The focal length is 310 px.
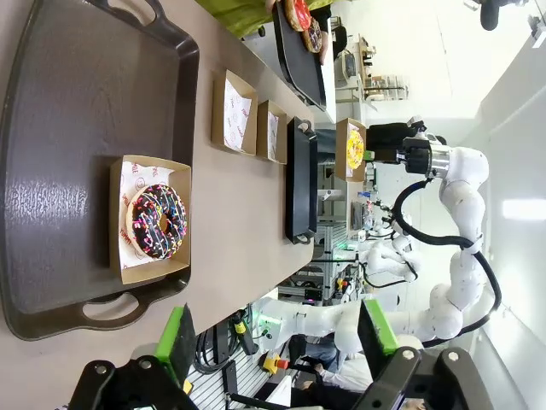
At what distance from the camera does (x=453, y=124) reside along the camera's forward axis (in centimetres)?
391.2

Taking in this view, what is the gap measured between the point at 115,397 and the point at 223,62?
59.1 centimetres

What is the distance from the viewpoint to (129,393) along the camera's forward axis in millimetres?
83

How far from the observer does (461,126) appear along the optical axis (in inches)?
153.77

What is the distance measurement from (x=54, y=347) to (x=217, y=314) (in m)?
0.342

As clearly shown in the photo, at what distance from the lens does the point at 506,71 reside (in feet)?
8.367

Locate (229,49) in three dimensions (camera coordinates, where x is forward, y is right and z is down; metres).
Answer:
(0.576, -0.090, -0.328)

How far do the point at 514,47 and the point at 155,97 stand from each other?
5.099 m

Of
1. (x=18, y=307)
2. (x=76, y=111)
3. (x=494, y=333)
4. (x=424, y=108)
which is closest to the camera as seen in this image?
(x=18, y=307)

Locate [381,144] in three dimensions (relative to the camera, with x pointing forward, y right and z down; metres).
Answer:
(0.737, 0.275, -0.163)

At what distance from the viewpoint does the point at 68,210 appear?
27.7 centimetres

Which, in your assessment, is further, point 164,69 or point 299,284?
point 299,284

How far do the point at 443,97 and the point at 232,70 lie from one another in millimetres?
4451

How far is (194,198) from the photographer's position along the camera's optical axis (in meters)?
0.495

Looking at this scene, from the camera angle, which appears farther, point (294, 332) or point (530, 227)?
point (530, 227)

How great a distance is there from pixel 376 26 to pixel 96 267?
17.277 ft

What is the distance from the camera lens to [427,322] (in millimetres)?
781

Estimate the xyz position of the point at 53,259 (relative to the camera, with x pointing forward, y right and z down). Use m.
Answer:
(0.258, -0.225, 0.051)

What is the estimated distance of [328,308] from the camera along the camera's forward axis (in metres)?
1.054

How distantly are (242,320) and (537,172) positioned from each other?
2.947 meters

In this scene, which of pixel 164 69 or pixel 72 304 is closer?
pixel 72 304

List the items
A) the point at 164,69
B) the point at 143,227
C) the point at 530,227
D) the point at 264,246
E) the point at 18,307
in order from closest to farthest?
the point at 18,307 < the point at 143,227 < the point at 164,69 < the point at 264,246 < the point at 530,227

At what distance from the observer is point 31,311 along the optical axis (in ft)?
0.747
